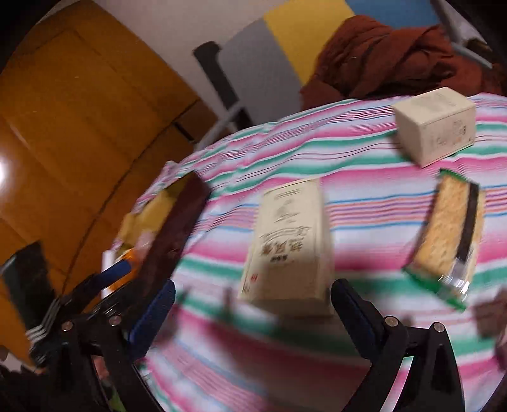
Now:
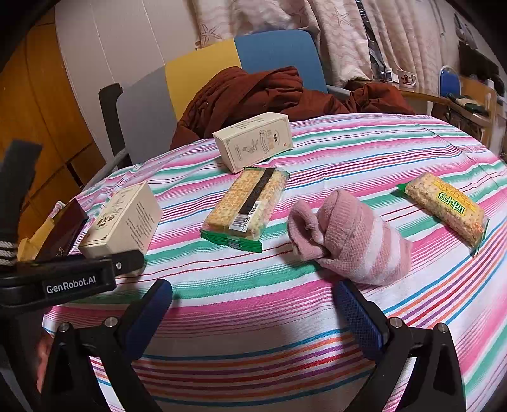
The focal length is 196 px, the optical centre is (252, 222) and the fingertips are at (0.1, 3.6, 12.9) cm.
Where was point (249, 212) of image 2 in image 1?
[466, 259]
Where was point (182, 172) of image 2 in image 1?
[343, 147]
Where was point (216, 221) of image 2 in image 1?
[430, 263]
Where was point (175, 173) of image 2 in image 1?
[333, 147]
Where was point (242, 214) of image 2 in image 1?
[460, 260]
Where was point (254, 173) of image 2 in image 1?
[459, 186]
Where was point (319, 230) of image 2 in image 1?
out of view
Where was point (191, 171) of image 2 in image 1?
[357, 149]
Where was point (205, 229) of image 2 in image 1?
[412, 268]
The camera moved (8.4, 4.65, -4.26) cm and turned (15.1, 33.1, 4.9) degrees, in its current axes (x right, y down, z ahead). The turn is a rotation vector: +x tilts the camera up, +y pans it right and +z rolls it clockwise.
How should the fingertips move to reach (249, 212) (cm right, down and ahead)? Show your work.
Match in image 1: (466, 259)
Lens distortion: noticeable, but triangulation still works here
With the camera's turn undone = (466, 259) rotated by (-15.1, -33.1, -4.9) degrees = (311, 286)
Shift in y = 286 - 212 = 74 px
Pixels from centre = 286 - 222 = 64 px
Depth = (focal length × move down - pixels from centre × move ahead) / shift = (196 × 4.65 - 64 × (-4.26)) / 74 = (911.4 - (-272.64)) / 74 = 1184.04 / 74 = 16.0 cm
Right of the camera = (x - centre x) × depth / focal length = (249 - 252) × 16.0 / 196 = -0.2 cm
Down from the camera = (y - centre y) × depth / focal length = (212 - 222) × 16.0 / 196 = -0.8 cm
Offset = (right, down, depth) - fingertips = (-0.2, -0.8, 16.0) - (0.1, 3.6, 12.9) = (-0.3, -4.4, 3.1) cm
Between the fingers? no
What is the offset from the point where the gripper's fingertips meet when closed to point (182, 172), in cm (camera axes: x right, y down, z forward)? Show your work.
Match in image 1: (343, 147)
Lens distortion: too large to triangulate
Estimated depth ≈ 29.2 cm
Right of the camera ≈ -11.3 cm
Down from the camera ≈ -8.0 cm
Offset = (right, down, depth) - fingertips = (-11.3, -8.0, 29.2) - (0.1, 3.6, 12.9) = (-11.4, -11.6, 16.3) cm
Between the fingers? no
